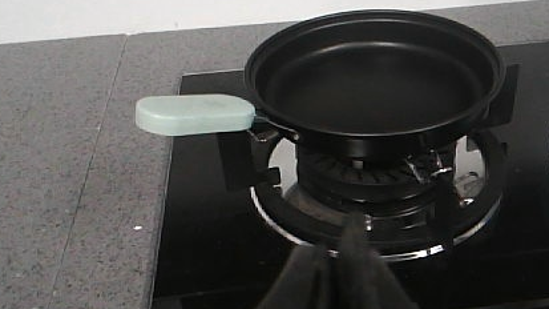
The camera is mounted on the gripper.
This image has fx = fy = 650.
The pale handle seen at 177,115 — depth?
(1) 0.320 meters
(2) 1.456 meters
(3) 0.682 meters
1
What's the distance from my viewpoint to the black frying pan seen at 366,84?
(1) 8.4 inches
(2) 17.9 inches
2
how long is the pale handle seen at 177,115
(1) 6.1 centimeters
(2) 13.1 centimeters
1
